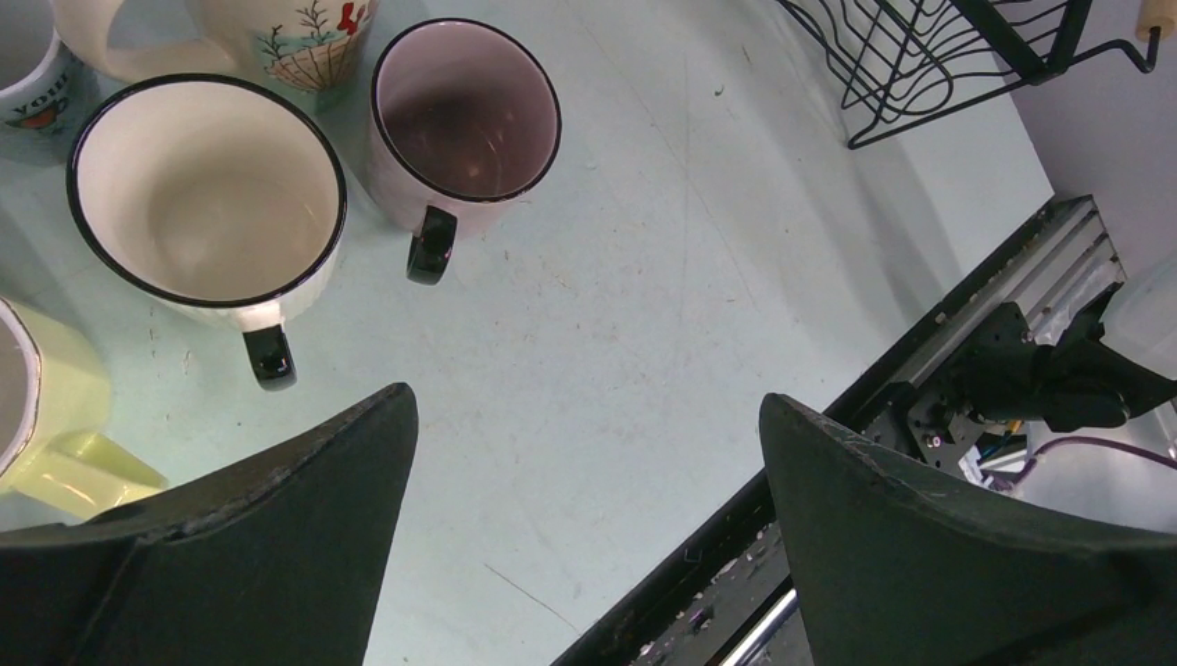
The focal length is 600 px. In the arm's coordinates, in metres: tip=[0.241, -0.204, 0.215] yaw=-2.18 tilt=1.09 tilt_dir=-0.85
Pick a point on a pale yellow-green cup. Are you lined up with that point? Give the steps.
Pale yellow-green cup: at (67, 468)
Spot straight below the gripper: (435, 418)
Gap right in the picture ~ -0.132 m
Gap up in the picture ~ -0.018 m
Picture right, in the arm's axes = (cos(yaw), sin(yaw)) = (cos(-2.18), sin(-2.18)) = (-0.572, -0.820)
Picture up, in the arm's axes = (-sin(yaw), cos(yaw)) = (0.820, -0.572)
Move = gap right * picture right + gap up * picture up = -0.132 * (-0.572, -0.820) + (-0.018) * (0.820, -0.572) = (0.061, 0.119) m
New position = tip + move = (0.241, -0.204) + (0.061, 0.119) = (0.302, -0.085) m
Distance to move = sqrt(0.061**2 + 0.119**2) = 0.134 m
Lined up (within 0.02 m)? 0.134 >= 0.02, so no
